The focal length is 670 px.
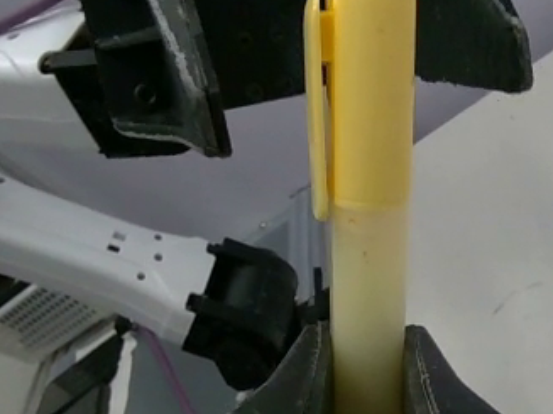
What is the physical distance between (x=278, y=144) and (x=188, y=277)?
1.053 feet

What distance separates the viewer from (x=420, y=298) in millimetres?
543

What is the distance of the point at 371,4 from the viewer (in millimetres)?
104

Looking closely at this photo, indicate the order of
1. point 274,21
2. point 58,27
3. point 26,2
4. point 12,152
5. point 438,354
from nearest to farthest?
point 438,354 < point 274,21 < point 58,27 < point 26,2 < point 12,152

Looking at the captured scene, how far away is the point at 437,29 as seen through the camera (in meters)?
0.161

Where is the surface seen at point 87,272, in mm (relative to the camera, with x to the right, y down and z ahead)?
(-122, 43, 455)

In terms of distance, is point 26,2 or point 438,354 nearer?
point 438,354

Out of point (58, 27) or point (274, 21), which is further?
point (58, 27)

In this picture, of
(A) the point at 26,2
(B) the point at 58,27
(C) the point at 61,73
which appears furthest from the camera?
(A) the point at 26,2

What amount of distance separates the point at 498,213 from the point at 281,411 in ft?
1.582

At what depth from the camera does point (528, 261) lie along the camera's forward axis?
482 millimetres

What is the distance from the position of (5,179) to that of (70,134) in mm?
151

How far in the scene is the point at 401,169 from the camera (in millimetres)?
115

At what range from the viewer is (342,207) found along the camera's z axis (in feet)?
0.385

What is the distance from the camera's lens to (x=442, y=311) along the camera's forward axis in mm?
514

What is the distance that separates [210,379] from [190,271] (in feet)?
0.849

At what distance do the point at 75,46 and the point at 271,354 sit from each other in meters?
0.241

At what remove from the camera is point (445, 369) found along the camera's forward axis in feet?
0.349

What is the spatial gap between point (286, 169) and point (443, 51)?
619mm

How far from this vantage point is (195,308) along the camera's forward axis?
0.451 metres

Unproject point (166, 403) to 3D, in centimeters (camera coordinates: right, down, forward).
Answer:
(-11.2, 20.4, 70.9)

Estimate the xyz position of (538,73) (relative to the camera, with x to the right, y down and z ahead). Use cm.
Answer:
(25.2, -12.9, 61.6)
